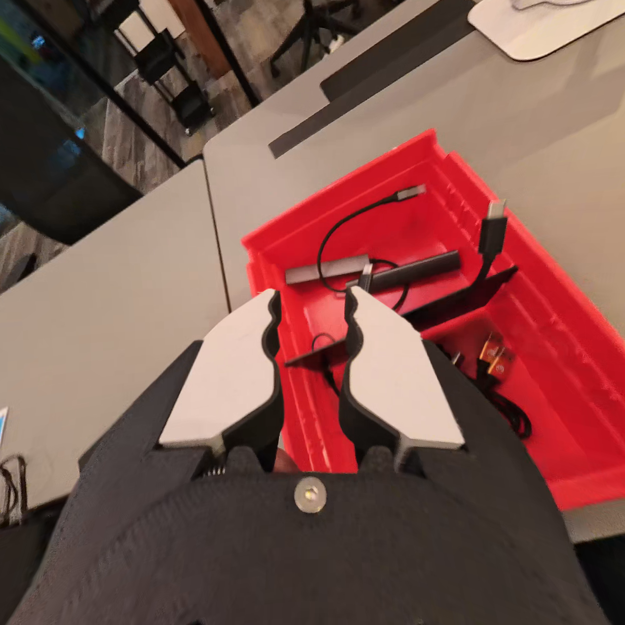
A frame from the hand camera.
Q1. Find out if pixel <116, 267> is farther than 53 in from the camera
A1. Nope

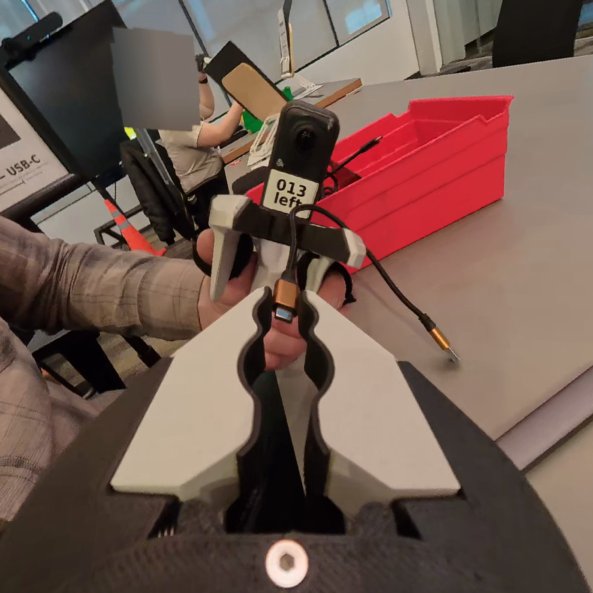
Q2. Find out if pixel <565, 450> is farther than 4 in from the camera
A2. Yep

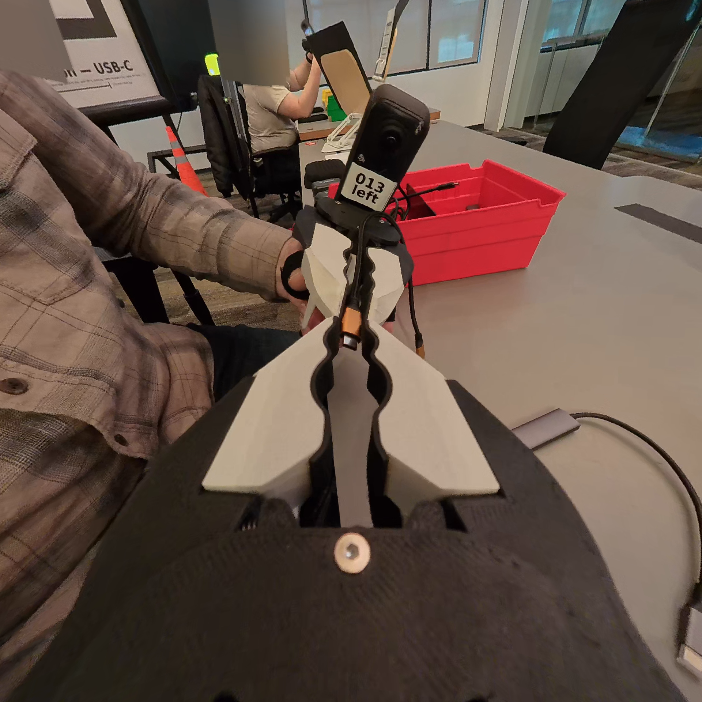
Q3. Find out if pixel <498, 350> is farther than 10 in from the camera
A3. Yep

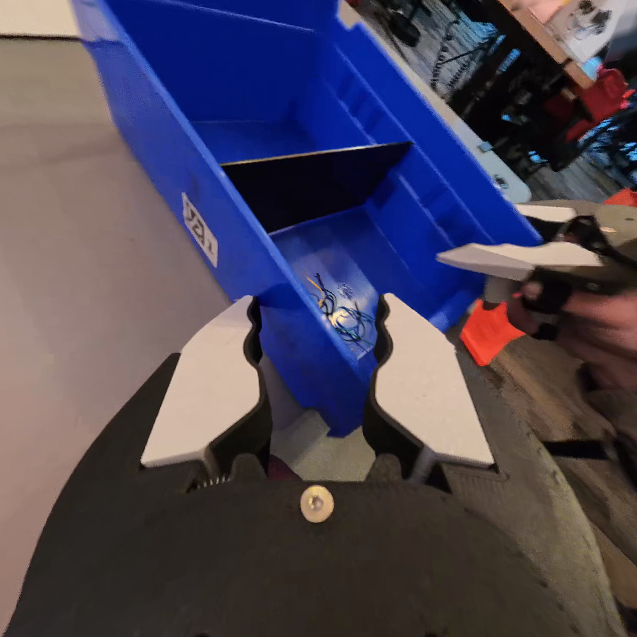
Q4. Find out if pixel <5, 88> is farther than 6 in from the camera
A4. Yep

